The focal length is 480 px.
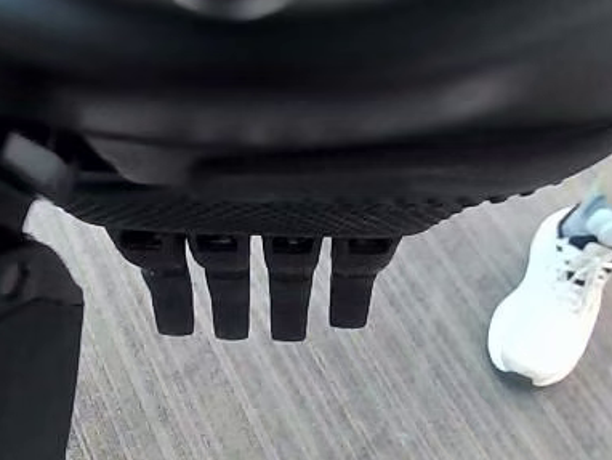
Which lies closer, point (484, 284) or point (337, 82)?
point (337, 82)

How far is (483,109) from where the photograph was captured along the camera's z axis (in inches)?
2.36

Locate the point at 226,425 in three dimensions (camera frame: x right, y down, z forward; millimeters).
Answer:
(-104, 256, 601)

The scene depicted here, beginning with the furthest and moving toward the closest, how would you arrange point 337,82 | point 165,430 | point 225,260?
point 165,430 → point 225,260 → point 337,82

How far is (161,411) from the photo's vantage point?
60.0 centimetres

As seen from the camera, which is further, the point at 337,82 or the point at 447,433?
the point at 447,433

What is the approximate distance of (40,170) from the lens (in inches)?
2.48

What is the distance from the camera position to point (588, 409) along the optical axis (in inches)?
24.88

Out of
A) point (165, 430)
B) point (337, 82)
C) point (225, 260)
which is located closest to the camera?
point (337, 82)

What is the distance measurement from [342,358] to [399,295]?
0.124 metres

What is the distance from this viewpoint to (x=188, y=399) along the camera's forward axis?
0.611 m

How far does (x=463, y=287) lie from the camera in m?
0.703

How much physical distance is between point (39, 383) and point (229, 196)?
0.139 ft

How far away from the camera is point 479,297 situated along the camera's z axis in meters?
0.696

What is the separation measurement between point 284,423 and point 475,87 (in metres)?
0.616

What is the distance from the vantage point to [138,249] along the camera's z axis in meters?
0.111

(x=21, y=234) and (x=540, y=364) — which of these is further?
(x=540, y=364)

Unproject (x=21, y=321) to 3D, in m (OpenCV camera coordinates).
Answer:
(-0.041, 0.013, 0.066)

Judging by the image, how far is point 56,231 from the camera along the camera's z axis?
0.705 meters

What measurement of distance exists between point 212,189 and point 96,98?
0.79 inches

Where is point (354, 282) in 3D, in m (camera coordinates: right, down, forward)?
(0.015, 0.017, 0.149)

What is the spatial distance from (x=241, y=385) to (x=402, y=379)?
0.220 m
